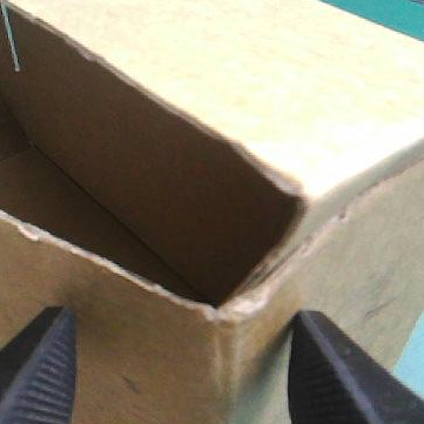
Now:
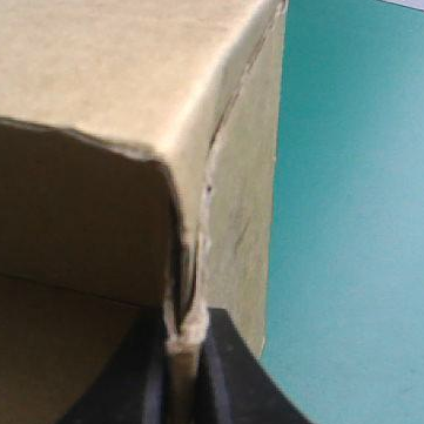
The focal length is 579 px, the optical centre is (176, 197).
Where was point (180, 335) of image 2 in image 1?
moved
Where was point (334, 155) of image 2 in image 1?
out of view
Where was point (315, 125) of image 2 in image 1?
out of view
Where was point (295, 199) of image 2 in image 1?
hidden
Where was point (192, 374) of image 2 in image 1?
on the gripper
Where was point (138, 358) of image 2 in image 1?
on the gripper
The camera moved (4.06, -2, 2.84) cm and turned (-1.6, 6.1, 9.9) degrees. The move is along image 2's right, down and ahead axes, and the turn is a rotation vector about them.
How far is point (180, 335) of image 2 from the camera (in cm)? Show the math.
Match in image 1: it moved, so can't triangulate
Depth ≈ 9.6 cm
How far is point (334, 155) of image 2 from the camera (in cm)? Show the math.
Match in image 1: out of view, so can't triangulate
Depth ≈ 35.9 cm
